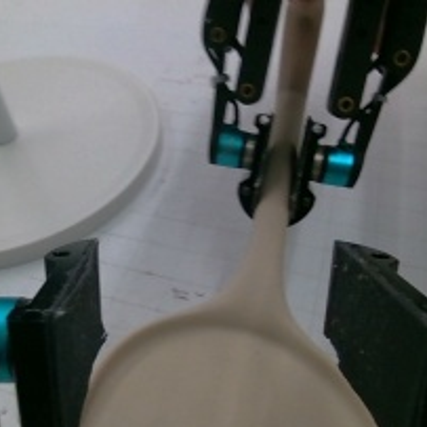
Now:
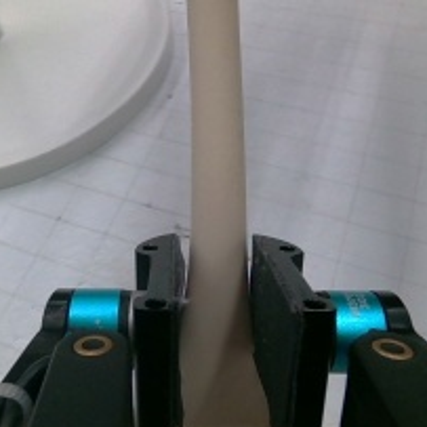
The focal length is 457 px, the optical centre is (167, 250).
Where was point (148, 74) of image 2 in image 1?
[143, 164]
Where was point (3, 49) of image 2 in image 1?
[18, 147]
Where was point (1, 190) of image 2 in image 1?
[19, 265]
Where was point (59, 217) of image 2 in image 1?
hidden
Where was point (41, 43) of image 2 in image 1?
[51, 141]
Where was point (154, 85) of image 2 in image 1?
[149, 172]
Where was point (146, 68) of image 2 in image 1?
[141, 158]
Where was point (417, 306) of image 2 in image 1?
hidden
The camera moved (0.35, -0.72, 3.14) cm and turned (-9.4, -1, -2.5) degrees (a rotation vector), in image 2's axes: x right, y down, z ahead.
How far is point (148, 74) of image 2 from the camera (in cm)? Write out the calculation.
Same point in image 1: (143, 164)
Lens distortion: small
Corrected for the turn = (143, 164) rotated by (9.4, 1, 2.5) degrees = (156, 82)
Disparity in x = 156 - 148 = 8 px, too small to triangulate
Estimated depth: about 23.0 cm
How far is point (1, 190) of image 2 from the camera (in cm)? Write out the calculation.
Same point in image 1: (19, 265)
Lens distortion: small
Corrected for the turn = (19, 265) rotated by (9.4, 1, 2.5) degrees = (28, 183)
Disparity in x = 28 - 1 = 27 px
Pixels from centre = 28 - 167 = -139 px
Depth = (focal length * move right - pixels from centre * move ahead) / disparity = (457 * 0.35 - (-139) * 3.14) / 27 = (159.95 - (-436.46)) / 27 = 596.41 / 27 = 22.1 cm
